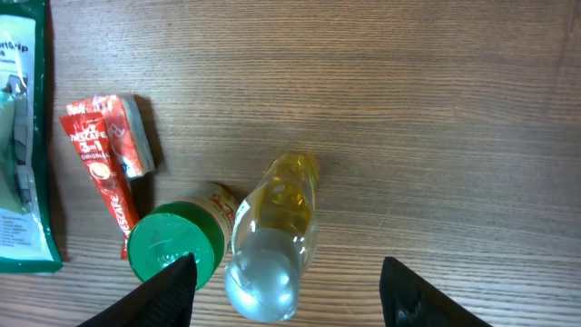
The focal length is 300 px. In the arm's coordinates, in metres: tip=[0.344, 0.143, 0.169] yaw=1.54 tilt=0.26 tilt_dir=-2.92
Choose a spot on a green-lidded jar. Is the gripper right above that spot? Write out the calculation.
Green-lidded jar: pixel (186, 226)
Spot straight below the gripper: (301, 166)
Offset right in the image ≈ -0.076 m
Offset up in the image ≈ -0.028 m
Image right, in the arm's axes = (cos(yaw), sin(yaw)) = (cos(1.54), sin(1.54)) = (0.031, 1.000)
Image up, in the arm's axes = (-sin(yaw), cos(yaw)) = (-1.000, 0.031)
Move = offset right × image right + offset up × image up = -0.076 × (0.031, 1.000) + (-0.028) × (-1.000, 0.031) = (0.026, -0.077) m
New position = tip + move = (0.344, 0.143) + (0.026, -0.077) = (0.370, 0.066) m
Length of the move = √(0.026² + (-0.077)²) = 0.081 m
Lined up (within 0.02 m)? 0.081 ≥ 0.02, so no
